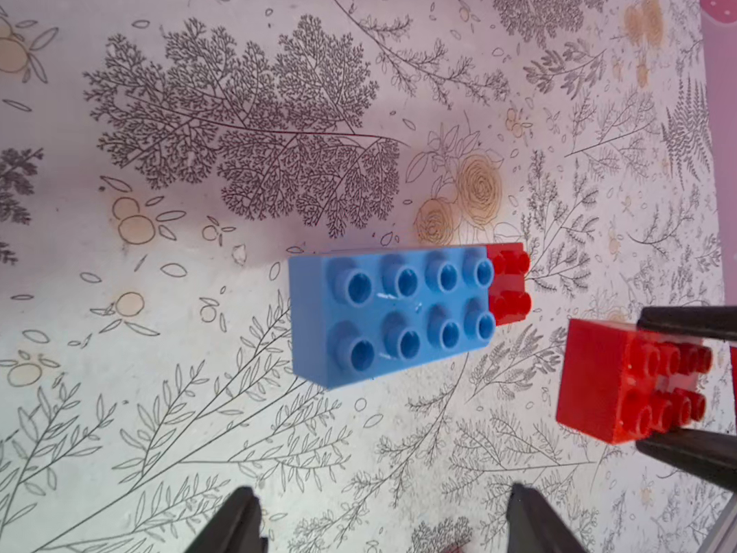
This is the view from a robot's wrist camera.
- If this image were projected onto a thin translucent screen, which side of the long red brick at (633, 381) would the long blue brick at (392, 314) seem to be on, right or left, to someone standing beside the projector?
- Left
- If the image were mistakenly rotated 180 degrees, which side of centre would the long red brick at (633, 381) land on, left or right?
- Left
